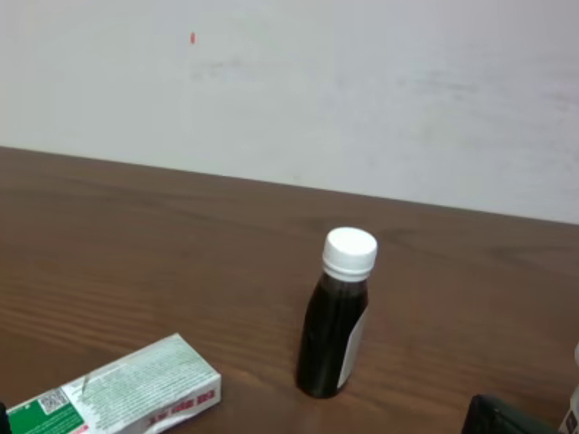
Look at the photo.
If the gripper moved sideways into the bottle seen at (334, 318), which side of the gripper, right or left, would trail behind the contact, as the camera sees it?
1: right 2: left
2
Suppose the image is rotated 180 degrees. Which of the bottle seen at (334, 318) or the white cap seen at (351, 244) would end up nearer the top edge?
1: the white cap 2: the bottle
2
